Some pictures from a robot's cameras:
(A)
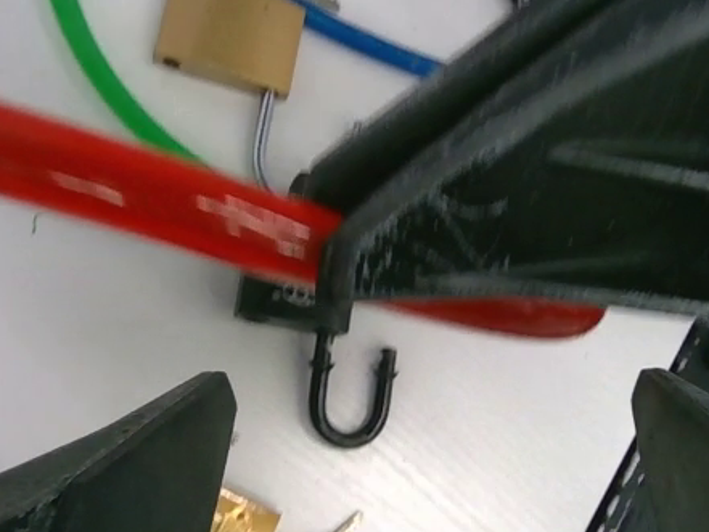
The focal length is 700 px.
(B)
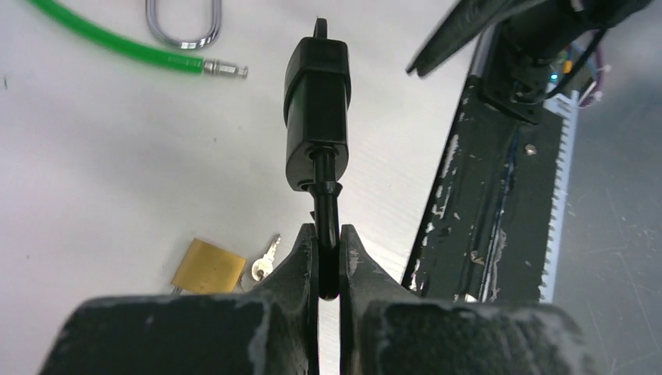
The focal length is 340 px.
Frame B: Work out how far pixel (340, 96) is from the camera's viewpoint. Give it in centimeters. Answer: 13.1cm
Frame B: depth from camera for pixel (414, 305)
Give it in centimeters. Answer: 3.4cm
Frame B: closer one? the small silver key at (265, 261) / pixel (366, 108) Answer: The small silver key at (265, 261)
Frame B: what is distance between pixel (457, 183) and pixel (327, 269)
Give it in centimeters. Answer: 23.2cm
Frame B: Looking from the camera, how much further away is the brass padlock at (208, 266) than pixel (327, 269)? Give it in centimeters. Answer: 12.0cm
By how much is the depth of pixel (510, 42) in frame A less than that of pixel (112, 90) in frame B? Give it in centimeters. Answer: 13.8cm
